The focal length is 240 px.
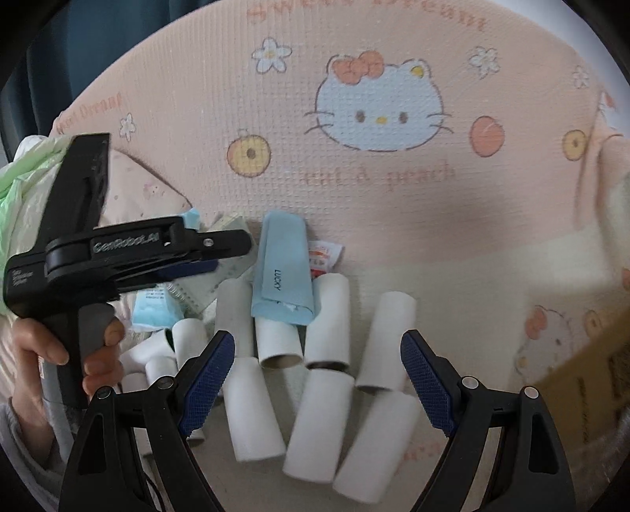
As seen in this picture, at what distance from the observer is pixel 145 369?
0.206 m

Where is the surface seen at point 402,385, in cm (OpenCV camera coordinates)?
(7.2, 9.9, 17.5)

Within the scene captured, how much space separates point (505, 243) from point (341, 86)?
1.074 ft

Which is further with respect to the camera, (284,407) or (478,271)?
(478,271)

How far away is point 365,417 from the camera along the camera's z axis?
0.178m

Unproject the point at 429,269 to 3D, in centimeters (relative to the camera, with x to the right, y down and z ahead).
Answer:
(14.9, 0.6, 29.2)

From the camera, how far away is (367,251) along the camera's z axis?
32.1cm

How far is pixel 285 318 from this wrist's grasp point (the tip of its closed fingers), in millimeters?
97

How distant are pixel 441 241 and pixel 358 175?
0.490 ft

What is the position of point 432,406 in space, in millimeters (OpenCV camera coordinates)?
(43, 51, 70)

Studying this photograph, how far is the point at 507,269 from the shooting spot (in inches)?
10.52

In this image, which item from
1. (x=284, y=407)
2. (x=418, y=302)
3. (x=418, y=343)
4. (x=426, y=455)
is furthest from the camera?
(x=418, y=302)

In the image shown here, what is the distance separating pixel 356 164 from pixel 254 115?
0.153 metres

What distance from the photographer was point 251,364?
0.680 feet

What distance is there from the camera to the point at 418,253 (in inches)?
12.16

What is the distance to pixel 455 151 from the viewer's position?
0.897ft

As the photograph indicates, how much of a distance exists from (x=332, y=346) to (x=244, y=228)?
0.196m

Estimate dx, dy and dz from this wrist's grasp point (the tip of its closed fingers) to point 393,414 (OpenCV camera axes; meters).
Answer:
(0.061, 0.080, 0.029)

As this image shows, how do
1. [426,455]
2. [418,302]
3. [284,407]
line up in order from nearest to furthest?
[426,455] → [284,407] → [418,302]

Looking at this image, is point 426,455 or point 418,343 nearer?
point 418,343

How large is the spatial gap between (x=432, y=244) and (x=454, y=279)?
0.059 meters

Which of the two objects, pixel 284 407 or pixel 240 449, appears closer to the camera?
pixel 240 449

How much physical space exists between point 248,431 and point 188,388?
5.32 inches

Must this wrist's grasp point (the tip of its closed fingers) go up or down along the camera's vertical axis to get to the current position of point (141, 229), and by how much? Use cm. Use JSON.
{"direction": "up", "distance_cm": 5.4}

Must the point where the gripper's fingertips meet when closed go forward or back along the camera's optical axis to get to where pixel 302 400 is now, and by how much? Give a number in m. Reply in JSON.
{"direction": "forward", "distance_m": 0.051}

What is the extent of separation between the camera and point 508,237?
0.951 ft

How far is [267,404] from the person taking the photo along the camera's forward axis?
182 millimetres
